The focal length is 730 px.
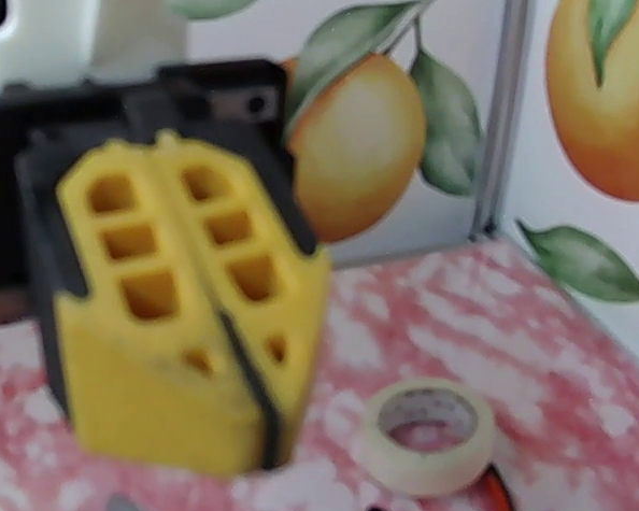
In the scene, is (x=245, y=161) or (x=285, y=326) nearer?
(x=285, y=326)

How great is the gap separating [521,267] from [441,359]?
221mm

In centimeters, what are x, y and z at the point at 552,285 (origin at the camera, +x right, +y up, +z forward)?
(28.7, -3.9, 85.3)

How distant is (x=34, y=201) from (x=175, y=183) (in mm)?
27

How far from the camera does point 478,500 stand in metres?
0.569

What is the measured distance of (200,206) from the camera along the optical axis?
0.433ft

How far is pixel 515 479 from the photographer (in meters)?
0.590

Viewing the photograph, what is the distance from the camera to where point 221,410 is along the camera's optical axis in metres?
0.108

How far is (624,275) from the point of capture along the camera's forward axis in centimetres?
77.1

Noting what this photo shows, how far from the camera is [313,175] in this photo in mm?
878

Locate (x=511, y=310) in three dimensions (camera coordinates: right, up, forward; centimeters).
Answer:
(22.1, -6.4, 80.5)

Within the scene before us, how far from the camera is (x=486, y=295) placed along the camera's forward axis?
82.6cm

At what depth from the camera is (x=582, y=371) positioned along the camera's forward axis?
714 millimetres

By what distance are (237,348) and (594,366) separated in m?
0.691

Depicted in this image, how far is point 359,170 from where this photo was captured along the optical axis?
0.899 metres

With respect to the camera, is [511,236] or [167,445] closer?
[167,445]

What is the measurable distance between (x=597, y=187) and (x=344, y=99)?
318 mm

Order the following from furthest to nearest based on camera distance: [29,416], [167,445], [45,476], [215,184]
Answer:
[29,416] → [45,476] → [215,184] → [167,445]

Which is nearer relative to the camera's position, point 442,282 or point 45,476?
point 45,476

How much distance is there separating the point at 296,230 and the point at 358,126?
29.48 inches

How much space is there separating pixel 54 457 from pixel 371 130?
53.3 cm

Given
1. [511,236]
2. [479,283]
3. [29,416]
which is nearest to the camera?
[29,416]

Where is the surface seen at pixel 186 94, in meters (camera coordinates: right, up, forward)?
(-0.029, 0.035, 0.154)
